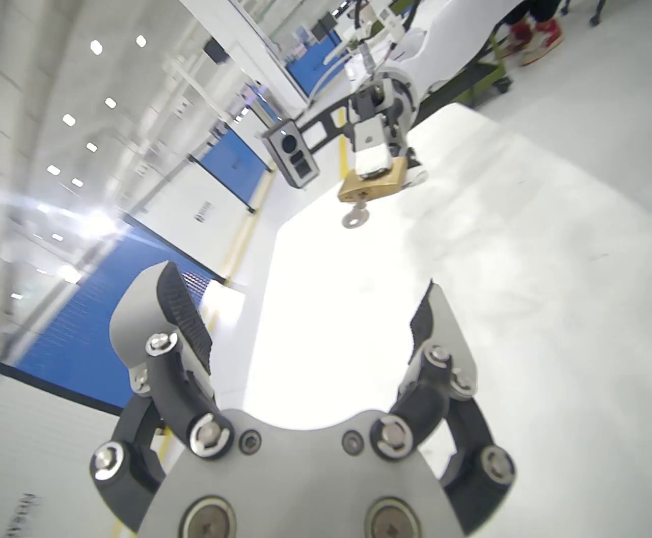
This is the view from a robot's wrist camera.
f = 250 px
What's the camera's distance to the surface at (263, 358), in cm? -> about 48.5 centimetres
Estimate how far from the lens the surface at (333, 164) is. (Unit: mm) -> about 2821 millimetres
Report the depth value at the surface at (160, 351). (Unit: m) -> about 0.075 metres
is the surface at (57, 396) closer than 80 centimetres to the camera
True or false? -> false
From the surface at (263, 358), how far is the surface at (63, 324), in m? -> about 1.932 metres
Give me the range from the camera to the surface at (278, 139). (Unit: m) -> about 0.243 metres
